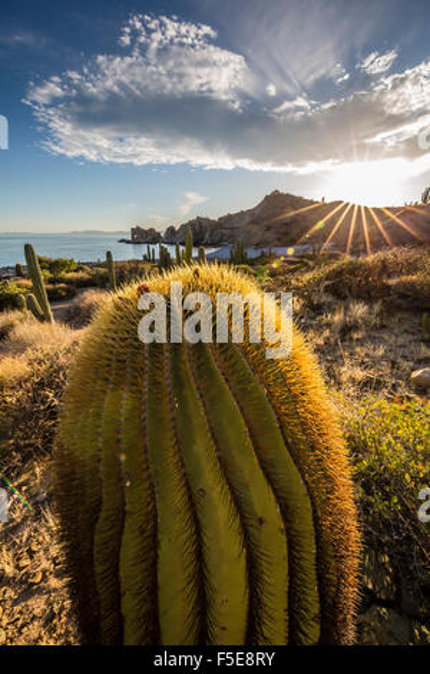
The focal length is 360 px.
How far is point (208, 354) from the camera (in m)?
0.47
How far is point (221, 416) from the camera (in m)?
0.45
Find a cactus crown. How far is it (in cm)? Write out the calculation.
Position in the image: (202, 486)
Endpoints: (122, 291), (268, 641)
Size in the image = √((268 − 122)² + (641 − 291)²) = 379 px
Physical size ≈ 48.0 cm
Distance = focal length × physical size ÷ size in the image = 360 × 48.0 ÷ 379 = 45.6 cm
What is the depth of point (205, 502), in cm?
44.3
